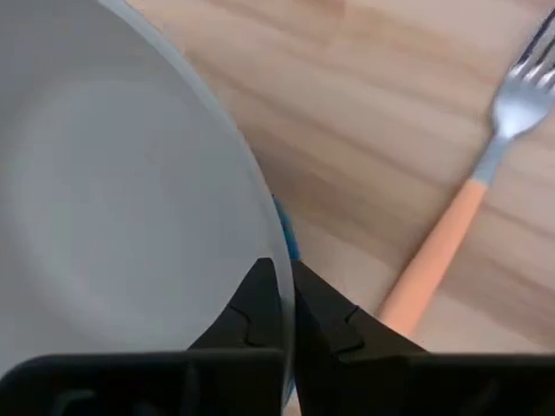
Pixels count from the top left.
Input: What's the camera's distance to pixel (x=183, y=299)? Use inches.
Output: I'd estimate 5.7 inches.
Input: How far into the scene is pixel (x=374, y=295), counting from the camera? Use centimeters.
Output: Maybe 21.5 centimeters.
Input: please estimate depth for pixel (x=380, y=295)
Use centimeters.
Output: 21.4 centimeters or so.
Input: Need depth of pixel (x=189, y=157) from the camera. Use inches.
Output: Roughly 5.1 inches from the viewpoint.
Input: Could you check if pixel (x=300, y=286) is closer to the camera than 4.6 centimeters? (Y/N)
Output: N
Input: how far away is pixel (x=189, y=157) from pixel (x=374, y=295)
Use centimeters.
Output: They're about 13.9 centimeters apart.
